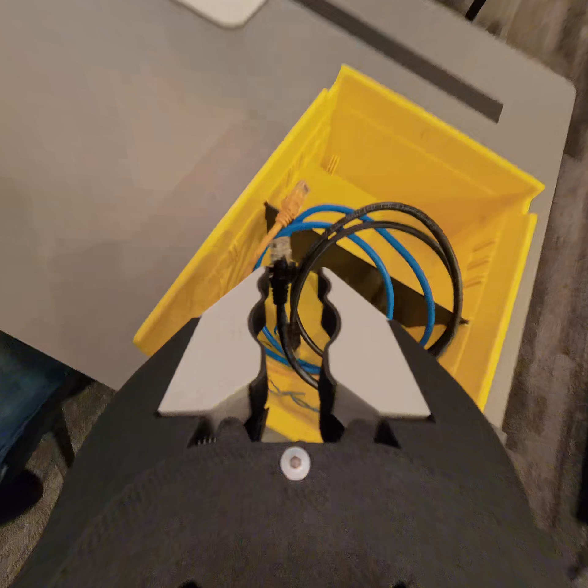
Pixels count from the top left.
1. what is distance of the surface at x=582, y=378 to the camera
1.107 m
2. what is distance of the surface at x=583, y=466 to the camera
1.013 m
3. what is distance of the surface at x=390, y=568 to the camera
0.038 m
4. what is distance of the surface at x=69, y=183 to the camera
0.259 m
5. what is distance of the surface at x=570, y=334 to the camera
1.149 m
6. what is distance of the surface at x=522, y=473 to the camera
0.969 m
